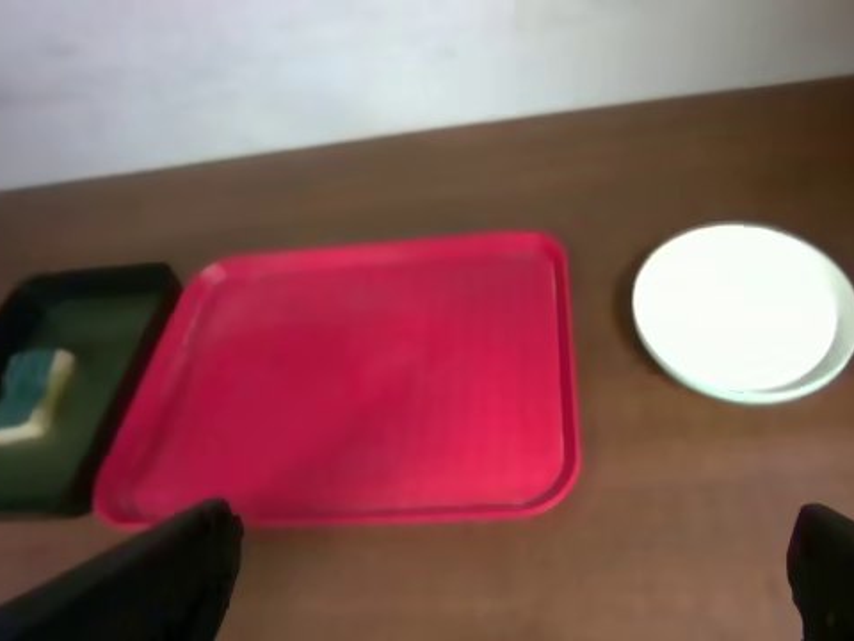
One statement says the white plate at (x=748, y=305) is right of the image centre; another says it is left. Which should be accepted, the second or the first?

the first

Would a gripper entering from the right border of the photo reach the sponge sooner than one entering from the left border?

no

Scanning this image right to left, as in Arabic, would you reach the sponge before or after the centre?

after

